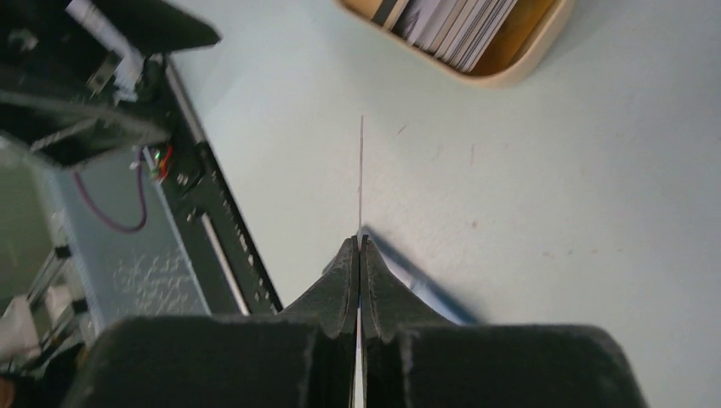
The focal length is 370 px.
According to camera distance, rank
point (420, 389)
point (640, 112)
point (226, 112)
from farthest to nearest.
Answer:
point (226, 112), point (640, 112), point (420, 389)

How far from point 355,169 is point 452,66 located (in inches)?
5.45

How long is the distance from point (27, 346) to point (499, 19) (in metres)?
1.151

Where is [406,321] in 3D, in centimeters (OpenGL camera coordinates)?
(0.8, -2.3, -7.2)

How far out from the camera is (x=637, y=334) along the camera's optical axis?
0.807ft

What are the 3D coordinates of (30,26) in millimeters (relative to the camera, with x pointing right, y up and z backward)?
(-201, 107, -219)

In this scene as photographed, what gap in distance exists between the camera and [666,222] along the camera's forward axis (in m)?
0.233

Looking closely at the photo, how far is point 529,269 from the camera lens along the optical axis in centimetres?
28.0

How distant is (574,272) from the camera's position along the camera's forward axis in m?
0.264

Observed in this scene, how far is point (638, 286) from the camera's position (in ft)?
0.799

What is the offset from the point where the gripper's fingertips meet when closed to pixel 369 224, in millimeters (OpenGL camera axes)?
(7, -3, -206)

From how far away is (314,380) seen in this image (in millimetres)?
33

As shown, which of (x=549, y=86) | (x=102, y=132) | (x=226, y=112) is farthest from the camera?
(x=226, y=112)

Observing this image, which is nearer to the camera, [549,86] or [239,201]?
[549,86]

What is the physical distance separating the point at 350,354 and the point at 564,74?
27.7cm

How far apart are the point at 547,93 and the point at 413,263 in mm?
175

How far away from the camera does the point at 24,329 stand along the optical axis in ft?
2.807

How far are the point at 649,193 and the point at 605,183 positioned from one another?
0.082ft

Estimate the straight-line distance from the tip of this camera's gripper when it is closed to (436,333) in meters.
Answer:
0.118

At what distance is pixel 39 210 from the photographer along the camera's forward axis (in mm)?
846

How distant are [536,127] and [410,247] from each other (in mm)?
144

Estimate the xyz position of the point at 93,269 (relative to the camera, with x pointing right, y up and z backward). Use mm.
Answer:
(-527, -126, -706)

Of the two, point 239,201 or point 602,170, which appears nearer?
point 602,170

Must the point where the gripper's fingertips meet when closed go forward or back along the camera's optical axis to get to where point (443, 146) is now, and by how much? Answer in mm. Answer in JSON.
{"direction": "forward", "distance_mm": 160}

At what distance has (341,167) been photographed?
36.9 centimetres

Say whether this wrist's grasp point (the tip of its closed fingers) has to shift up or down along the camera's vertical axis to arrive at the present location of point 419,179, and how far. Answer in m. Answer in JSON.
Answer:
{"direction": "up", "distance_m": 0.038}

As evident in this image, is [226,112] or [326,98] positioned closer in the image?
[326,98]
